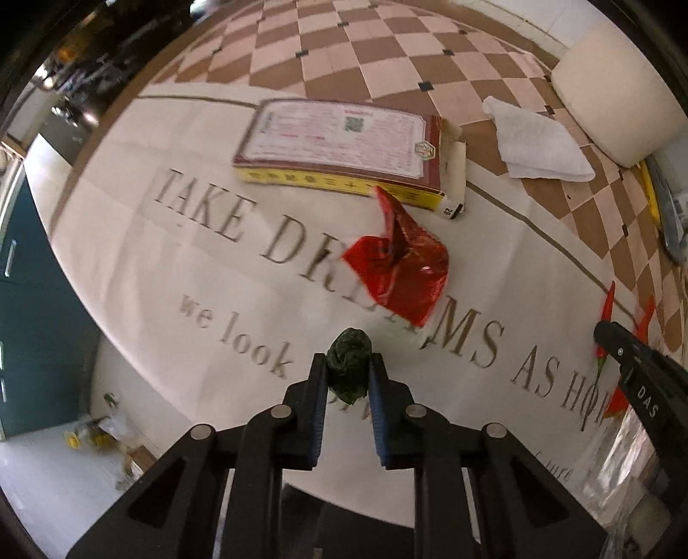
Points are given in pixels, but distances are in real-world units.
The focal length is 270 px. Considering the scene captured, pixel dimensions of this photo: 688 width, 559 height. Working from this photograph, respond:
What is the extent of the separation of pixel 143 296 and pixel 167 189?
93mm

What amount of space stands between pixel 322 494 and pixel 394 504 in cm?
5.4

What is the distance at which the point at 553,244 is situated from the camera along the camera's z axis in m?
0.156

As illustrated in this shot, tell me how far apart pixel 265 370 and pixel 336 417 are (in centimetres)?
5.6

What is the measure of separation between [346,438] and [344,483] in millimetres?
38

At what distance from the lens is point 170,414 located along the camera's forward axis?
0.879 m

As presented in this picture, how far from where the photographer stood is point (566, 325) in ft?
0.482

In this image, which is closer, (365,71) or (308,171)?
(308,171)

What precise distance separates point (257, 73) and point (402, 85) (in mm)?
149

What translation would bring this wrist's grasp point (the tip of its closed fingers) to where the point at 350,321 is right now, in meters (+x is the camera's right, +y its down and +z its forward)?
(0.005, -0.015, 0.032)

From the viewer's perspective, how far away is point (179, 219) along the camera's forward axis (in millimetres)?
174

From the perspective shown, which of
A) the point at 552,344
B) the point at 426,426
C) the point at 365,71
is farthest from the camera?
the point at 365,71

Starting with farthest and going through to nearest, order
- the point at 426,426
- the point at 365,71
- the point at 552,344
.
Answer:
the point at 365,71 > the point at 552,344 > the point at 426,426

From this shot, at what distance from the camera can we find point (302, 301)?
16.7cm

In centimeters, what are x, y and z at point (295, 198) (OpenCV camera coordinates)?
(-3.4, -6.4, 17.5)

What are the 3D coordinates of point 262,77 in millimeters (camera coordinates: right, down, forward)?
(-81, -216, 191)

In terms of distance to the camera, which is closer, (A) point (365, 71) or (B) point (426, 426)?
(B) point (426, 426)

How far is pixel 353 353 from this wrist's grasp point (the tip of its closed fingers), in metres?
0.018

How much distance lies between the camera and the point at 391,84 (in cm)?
18.7

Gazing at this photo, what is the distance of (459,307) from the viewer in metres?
0.155

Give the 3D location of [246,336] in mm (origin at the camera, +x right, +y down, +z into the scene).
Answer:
(-65, 31, 164)

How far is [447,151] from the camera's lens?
0.156 m

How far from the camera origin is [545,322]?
15.0cm

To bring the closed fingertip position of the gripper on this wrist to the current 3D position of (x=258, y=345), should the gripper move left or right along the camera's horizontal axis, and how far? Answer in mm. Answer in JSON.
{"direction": "left", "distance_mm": 56}

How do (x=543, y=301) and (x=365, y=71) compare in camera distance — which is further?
(x=365, y=71)

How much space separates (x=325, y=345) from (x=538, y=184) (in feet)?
0.702

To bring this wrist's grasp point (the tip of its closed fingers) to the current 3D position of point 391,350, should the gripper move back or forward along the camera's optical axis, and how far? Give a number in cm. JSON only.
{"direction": "forward", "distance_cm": 2.4}
